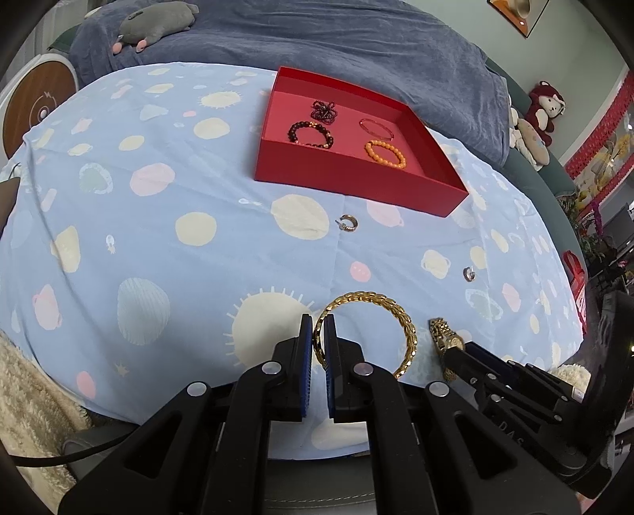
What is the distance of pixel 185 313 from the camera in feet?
0.463

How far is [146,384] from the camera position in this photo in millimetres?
108

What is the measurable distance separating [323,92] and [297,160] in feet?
0.788

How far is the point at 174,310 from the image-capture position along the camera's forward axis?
139 millimetres

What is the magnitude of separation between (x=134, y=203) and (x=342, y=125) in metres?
0.297

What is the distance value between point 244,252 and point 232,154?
0.121 metres

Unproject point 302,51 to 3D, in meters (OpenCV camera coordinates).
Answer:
(-0.060, -0.806, 0.701)

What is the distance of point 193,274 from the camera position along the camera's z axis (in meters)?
0.156

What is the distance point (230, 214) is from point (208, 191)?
3.5 cm

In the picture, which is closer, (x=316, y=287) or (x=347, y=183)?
(x=316, y=287)

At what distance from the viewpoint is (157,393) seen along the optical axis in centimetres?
10.9

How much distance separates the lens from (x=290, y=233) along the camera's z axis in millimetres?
200

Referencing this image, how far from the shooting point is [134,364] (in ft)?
0.366

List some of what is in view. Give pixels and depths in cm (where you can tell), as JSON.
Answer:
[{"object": "orange bead bracelet", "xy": [385, 153]}, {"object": "thin red bangle", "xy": [375, 128]}, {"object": "red tray", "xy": [357, 176], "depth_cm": 22.2}, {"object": "dark ornament", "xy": [324, 110], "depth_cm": 32.1}, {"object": "dark bead bracelet", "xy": [309, 133]}, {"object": "gold chain bracelet", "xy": [400, 317]}]

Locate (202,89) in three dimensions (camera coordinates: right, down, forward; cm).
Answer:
(-18.6, -27.2, 29.4)

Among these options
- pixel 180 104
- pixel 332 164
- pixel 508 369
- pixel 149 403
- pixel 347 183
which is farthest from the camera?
pixel 180 104

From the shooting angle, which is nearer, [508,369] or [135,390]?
[135,390]

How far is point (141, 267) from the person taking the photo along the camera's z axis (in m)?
0.144
